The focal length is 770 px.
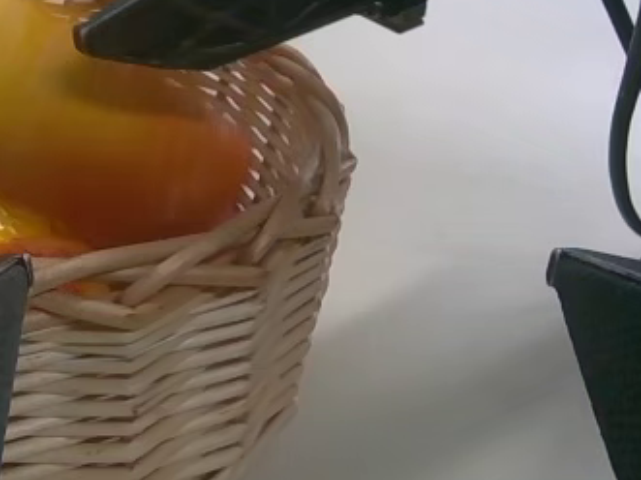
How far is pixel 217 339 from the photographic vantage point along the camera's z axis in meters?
0.191

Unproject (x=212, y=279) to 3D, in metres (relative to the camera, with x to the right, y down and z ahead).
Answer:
(-0.025, 0.009, 0.176)

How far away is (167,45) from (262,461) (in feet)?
0.482

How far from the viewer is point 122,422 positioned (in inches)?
7.25

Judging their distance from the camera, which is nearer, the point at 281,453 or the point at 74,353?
the point at 74,353

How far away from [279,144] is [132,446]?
4.22 inches

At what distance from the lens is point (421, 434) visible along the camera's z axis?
0.274 m

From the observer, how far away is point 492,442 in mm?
278

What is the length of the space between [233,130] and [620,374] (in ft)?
0.586

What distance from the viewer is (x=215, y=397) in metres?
0.204

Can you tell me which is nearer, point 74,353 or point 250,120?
point 74,353

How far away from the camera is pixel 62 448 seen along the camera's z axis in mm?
177

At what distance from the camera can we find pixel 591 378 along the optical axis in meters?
0.099

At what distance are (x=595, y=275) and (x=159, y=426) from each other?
0.130 m

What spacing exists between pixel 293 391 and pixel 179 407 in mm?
61

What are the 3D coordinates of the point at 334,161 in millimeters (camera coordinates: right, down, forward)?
(3, -21, 208)

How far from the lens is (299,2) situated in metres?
0.161

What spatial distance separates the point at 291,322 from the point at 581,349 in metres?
0.123

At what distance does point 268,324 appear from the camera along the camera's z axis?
0.682 ft

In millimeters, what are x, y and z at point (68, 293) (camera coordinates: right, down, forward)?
(-53, 11, 155)
